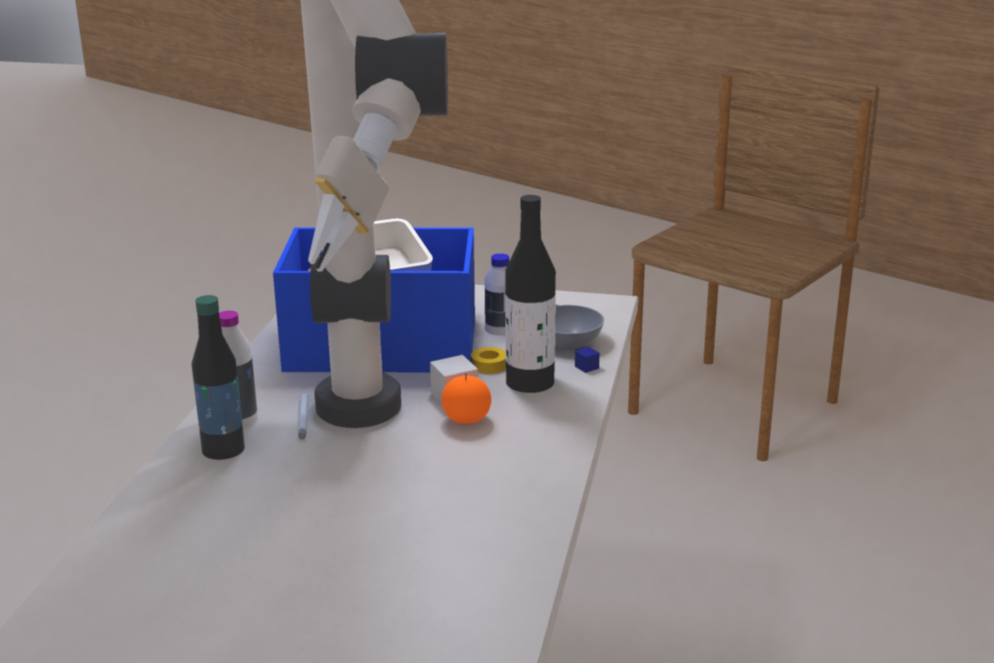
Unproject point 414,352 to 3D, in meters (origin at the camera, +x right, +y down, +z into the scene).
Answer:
(-0.130, 0.034, 2.030)

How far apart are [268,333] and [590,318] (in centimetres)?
54.3

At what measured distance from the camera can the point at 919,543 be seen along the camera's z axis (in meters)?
2.838

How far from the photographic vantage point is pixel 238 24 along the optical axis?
587.5 cm

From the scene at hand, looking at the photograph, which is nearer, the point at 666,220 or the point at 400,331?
the point at 400,331

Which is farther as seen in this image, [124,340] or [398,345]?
[124,340]

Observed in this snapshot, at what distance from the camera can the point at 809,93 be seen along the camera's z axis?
10.451ft

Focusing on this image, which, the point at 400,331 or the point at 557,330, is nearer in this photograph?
the point at 400,331

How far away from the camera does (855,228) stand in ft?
10.569

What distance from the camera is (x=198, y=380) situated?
1758 mm

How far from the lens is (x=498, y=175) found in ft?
16.961

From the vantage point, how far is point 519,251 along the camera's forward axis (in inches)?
75.00

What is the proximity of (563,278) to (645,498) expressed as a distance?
1.349 m

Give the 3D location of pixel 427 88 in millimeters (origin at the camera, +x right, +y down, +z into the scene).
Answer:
(-82, -287, 1527)

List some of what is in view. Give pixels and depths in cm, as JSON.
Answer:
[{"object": "cube", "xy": [587, 359], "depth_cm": 203.0}]

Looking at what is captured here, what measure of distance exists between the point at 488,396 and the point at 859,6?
2.637 meters

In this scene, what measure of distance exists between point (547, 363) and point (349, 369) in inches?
12.13

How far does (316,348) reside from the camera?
2.031m
